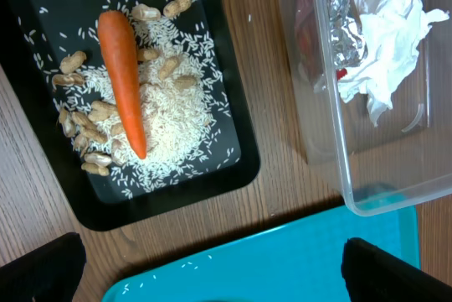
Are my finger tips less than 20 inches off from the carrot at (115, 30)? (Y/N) Y
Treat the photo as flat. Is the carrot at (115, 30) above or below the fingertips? above
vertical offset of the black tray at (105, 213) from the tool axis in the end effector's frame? 4.5 inches down
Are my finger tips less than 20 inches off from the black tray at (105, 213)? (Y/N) Y
